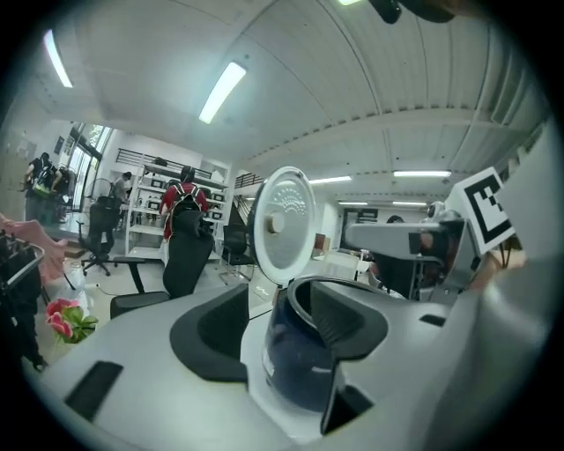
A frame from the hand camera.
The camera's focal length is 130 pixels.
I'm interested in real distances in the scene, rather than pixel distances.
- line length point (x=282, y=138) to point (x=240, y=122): 0.91 metres
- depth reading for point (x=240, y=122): 2.10 metres
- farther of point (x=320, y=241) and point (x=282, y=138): point (x=320, y=241)
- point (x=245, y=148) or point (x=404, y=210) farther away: point (x=404, y=210)
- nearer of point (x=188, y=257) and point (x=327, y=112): point (x=188, y=257)
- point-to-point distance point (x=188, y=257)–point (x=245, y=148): 3.12 metres
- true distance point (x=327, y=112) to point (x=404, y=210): 5.53 metres
